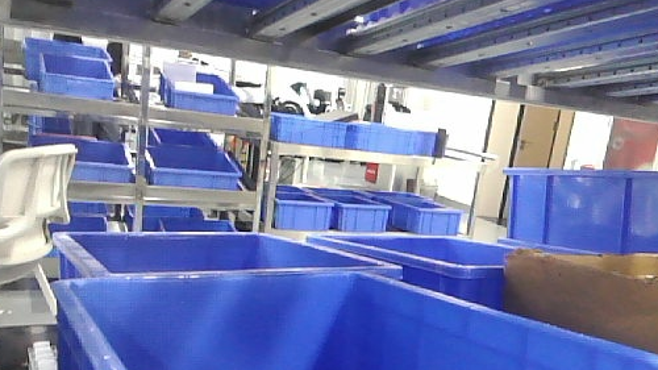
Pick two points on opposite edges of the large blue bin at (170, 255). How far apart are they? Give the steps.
Actual size ≈ 37.4 cm
Edges: (61, 255), (354, 255)
Size in pixels = 354 − 61 = 293 px
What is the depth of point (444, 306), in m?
0.576
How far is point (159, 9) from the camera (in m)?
1.052
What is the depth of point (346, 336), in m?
0.712
